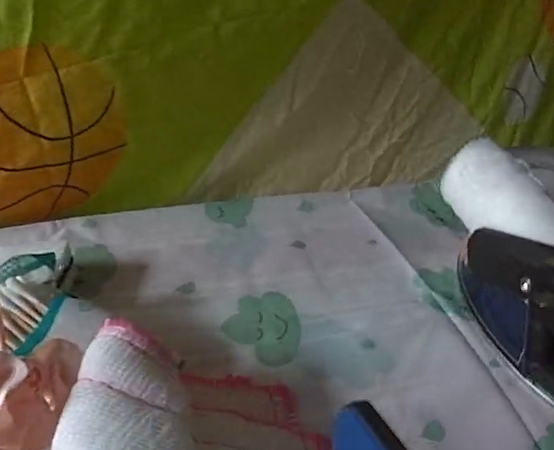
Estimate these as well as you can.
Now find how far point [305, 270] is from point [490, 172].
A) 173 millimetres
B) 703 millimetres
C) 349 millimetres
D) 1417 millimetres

A) 173 millimetres

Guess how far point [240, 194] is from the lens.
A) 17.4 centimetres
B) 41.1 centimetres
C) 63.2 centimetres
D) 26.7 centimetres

B) 41.1 centimetres

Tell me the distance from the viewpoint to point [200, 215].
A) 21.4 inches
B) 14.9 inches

B) 14.9 inches

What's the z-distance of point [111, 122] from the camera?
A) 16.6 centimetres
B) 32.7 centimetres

B) 32.7 centimetres

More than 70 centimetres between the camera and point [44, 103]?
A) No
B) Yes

A) No

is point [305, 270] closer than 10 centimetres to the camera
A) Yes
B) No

B) No

